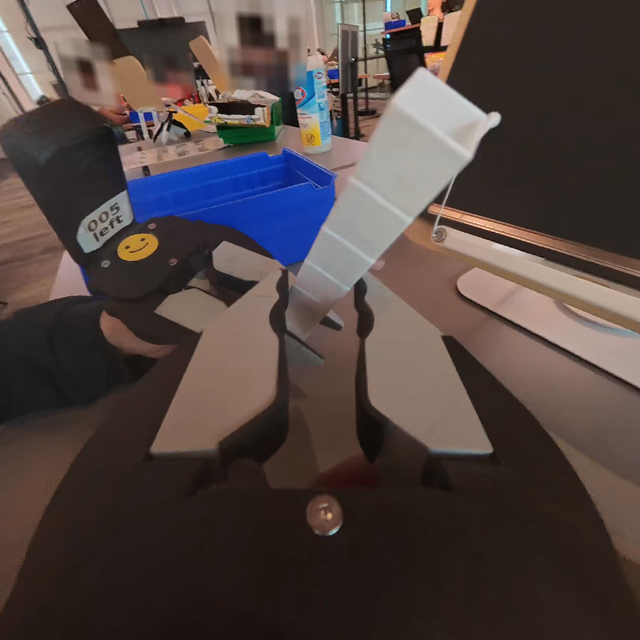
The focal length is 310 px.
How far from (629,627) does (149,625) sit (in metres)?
0.064

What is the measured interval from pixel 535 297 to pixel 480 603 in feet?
1.063

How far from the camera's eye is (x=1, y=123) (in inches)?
177.90

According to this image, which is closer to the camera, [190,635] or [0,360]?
[190,635]

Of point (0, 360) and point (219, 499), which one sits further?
point (0, 360)

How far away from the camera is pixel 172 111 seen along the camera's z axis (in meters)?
1.285

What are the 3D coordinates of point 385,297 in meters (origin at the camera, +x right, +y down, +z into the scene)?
(0.024, -0.009, 0.111)

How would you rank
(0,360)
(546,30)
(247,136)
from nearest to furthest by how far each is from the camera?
(546,30), (0,360), (247,136)

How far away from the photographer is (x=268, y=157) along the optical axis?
0.496m

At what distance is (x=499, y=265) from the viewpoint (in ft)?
0.668

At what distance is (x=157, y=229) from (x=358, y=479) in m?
0.213

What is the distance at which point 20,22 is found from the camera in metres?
4.439

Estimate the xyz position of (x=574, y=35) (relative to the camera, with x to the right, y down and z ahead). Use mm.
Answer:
(160, -179, 181)

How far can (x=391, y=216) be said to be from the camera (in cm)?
8.9

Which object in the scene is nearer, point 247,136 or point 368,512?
point 368,512

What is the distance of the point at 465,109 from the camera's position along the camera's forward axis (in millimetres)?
70

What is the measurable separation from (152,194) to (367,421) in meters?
0.520

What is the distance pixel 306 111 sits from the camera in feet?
2.522

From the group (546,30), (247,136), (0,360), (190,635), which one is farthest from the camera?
(247,136)

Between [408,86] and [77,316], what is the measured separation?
1.009 ft

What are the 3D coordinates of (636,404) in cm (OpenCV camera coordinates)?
(21.6, 5.6, 21.4)

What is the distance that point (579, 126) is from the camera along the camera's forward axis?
182 mm

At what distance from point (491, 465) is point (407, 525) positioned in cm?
2.4
